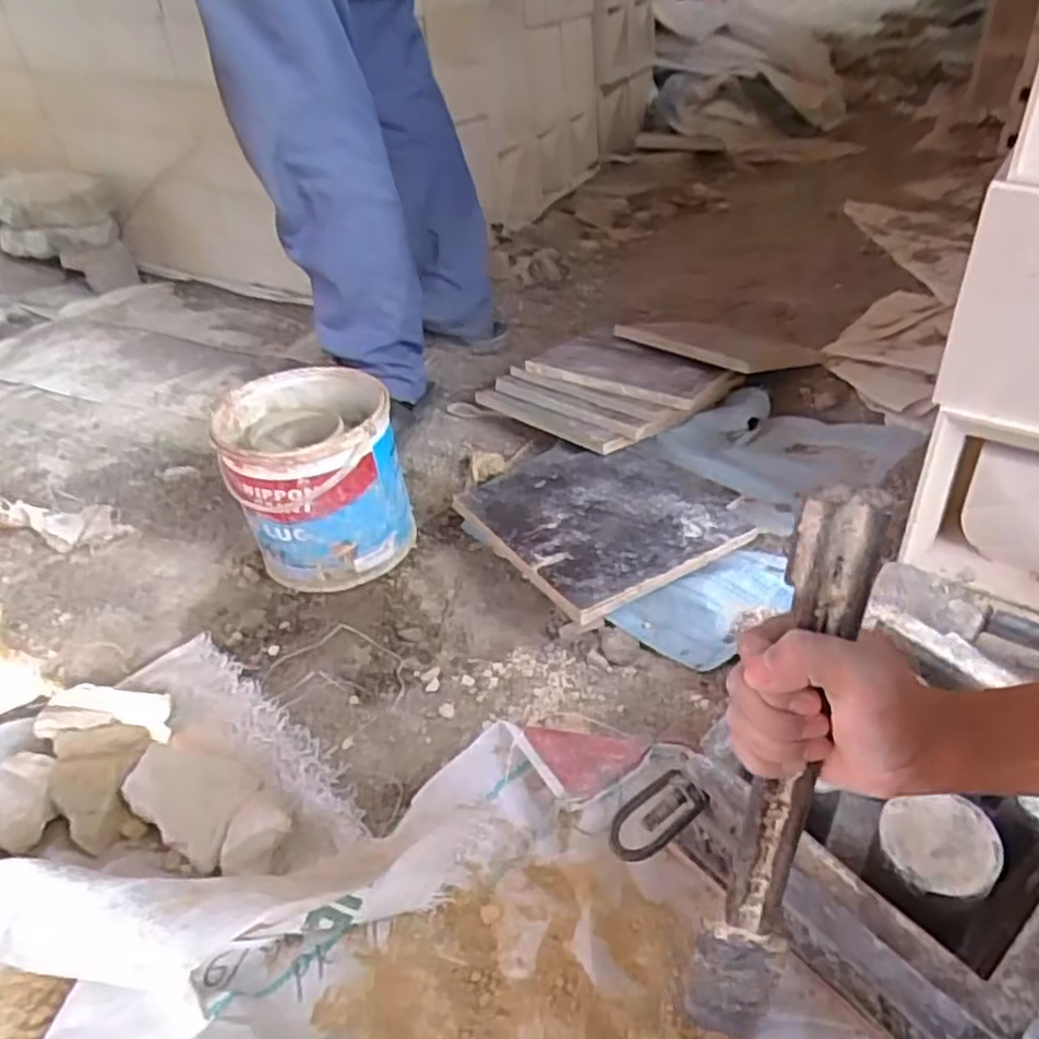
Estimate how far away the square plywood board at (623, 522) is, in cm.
93.3
